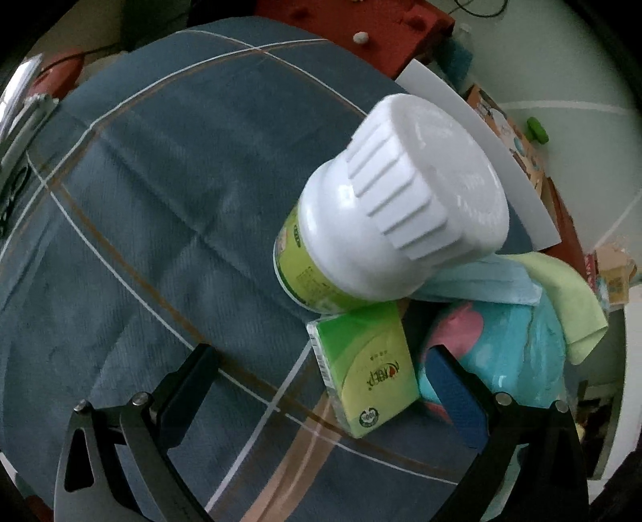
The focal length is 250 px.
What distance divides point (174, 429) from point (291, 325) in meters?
0.077

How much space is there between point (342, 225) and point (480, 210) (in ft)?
0.119

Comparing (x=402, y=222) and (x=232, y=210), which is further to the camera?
(x=232, y=210)

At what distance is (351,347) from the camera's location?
11.1cm

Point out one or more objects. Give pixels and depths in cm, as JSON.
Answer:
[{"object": "jar", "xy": [401, 201], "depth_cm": 4.6}, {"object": "tissue pack", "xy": [365, 370], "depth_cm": 11.0}]

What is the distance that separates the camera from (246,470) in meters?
0.095

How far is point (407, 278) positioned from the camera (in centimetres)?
6.9

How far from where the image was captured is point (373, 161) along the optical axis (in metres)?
0.047

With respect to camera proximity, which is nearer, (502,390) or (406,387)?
(502,390)

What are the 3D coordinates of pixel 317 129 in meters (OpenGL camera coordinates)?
(-0.002, 0.106, -0.156)

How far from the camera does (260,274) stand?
124mm

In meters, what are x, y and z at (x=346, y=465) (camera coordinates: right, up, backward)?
(0.016, -0.112, -0.114)

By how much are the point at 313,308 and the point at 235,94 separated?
0.162 m

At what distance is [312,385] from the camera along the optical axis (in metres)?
0.121

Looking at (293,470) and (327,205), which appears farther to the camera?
(293,470)

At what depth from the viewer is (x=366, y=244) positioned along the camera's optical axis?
63 mm

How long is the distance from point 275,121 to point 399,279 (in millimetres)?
142

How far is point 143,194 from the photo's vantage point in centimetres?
10.5
